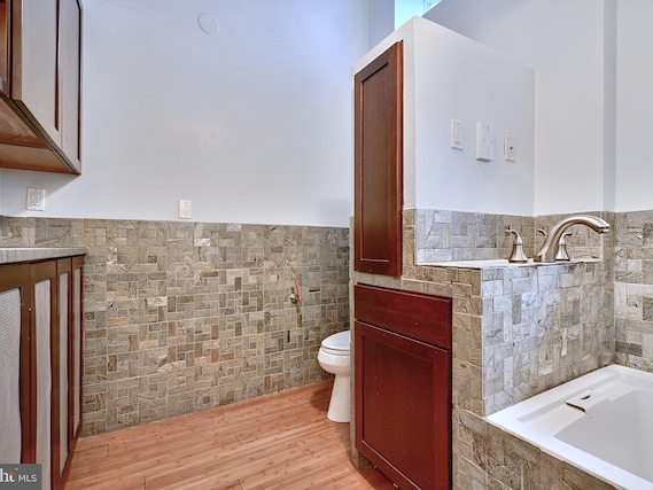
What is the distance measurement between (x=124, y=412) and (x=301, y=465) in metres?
1.09

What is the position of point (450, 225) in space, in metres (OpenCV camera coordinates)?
(0.56, -0.09, 1.52)

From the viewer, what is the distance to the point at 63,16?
4.92 feet

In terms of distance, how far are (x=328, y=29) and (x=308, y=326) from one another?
2.39 metres

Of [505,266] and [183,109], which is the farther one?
[183,109]

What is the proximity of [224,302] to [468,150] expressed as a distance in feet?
5.63

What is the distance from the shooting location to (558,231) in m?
1.43

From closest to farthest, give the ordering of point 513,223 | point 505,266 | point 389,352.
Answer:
1. point 505,266
2. point 389,352
3. point 513,223

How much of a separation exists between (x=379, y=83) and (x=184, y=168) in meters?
1.32

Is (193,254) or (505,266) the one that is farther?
(193,254)

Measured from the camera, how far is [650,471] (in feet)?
4.14

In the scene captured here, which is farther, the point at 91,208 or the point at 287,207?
the point at 287,207

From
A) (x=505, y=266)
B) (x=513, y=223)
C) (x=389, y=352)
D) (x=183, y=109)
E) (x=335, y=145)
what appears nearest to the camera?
(x=505, y=266)

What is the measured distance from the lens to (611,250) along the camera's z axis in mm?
1680

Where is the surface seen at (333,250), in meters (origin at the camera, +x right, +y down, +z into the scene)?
(0.06, 0.04, 2.73)

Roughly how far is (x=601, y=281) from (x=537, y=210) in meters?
0.49

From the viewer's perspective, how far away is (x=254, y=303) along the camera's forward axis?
2372 millimetres

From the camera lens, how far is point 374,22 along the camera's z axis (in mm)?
2968

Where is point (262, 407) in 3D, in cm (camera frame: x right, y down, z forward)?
(-43, 108, 227)

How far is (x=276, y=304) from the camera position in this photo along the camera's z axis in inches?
96.9

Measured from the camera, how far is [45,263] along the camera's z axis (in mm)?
1123

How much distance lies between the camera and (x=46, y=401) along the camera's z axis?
3.79ft

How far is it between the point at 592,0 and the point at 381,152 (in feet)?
4.34
